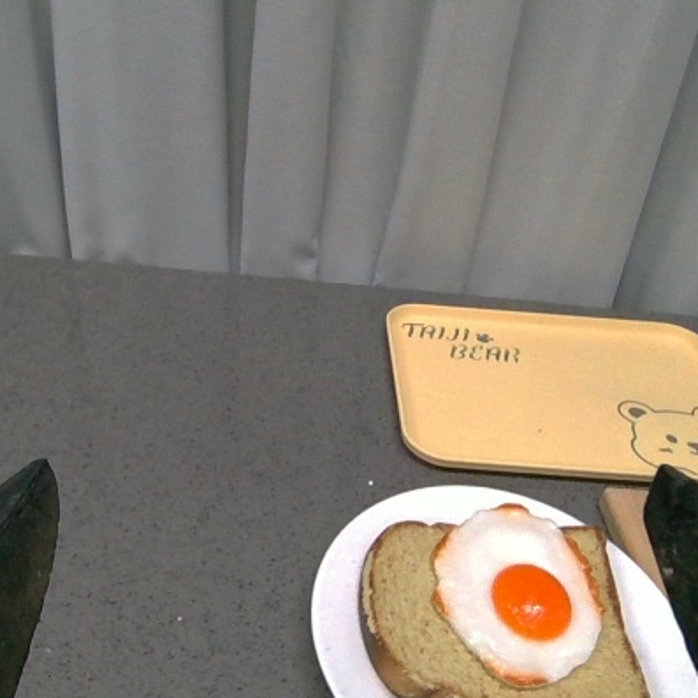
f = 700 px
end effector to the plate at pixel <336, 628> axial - 16.7 cm
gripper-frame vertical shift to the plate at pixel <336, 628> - 23.8 cm down
